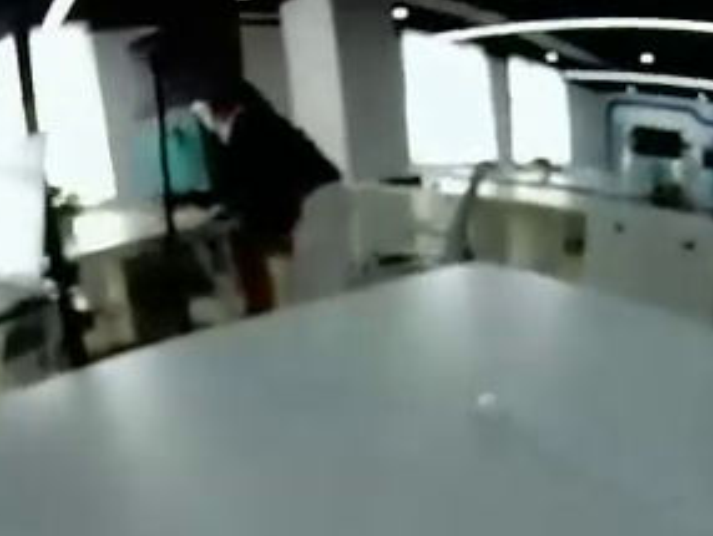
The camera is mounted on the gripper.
z offset the point at [509, 392] from the point at [626, 440] - 10.4 centimetres
closer one (the point at [534, 302], the wide white table near [656, 504]) - the wide white table near [656, 504]
the point at [544, 484] depth estimate - 40.6 centimetres
3D distance between the wide white table near [656, 504] and the point at [592, 153] - 612.8 centimetres
farther item, the point at [410, 93] vs the point at [66, 385] - the point at [410, 93]
distance from camera to the point at [592, 153] - 571.9 centimetres
line length the point at [544, 484] to the point at [410, 93] - 452.9 centimetres
